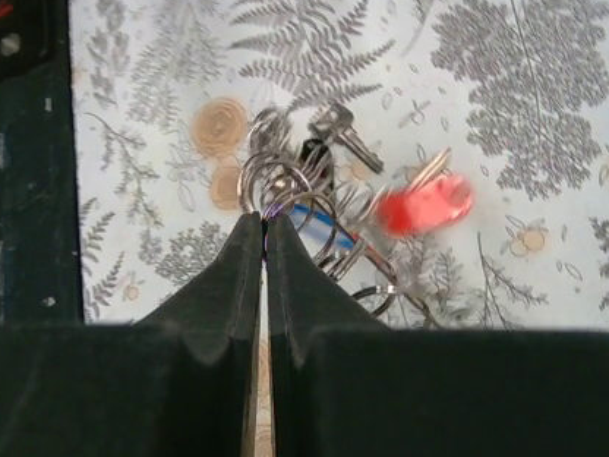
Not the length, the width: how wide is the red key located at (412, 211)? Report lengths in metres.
0.022 m.
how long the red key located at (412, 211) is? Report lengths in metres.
0.049 m.
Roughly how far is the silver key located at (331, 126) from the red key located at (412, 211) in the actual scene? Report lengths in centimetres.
6.9 cm.
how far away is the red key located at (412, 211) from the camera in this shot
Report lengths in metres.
0.299 m.
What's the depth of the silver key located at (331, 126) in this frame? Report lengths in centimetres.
33.4 cm.
